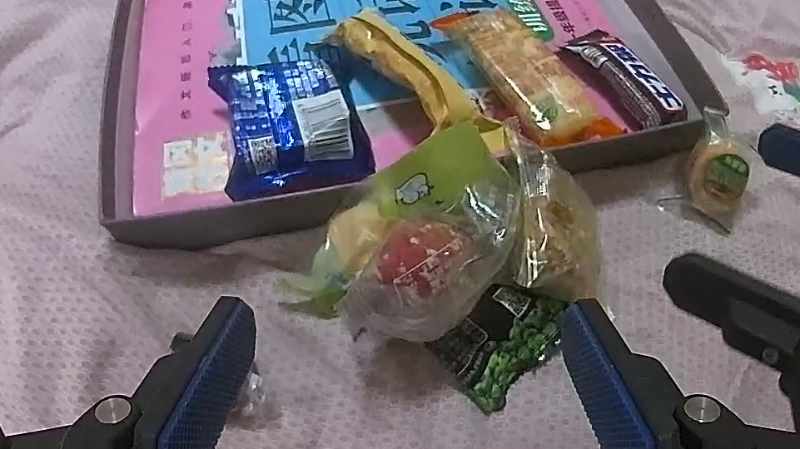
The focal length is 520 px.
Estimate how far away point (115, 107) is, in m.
0.20
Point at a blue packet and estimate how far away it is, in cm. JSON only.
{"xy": [296, 131], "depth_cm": 20.2}
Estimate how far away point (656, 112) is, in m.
0.24
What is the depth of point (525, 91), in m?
0.23
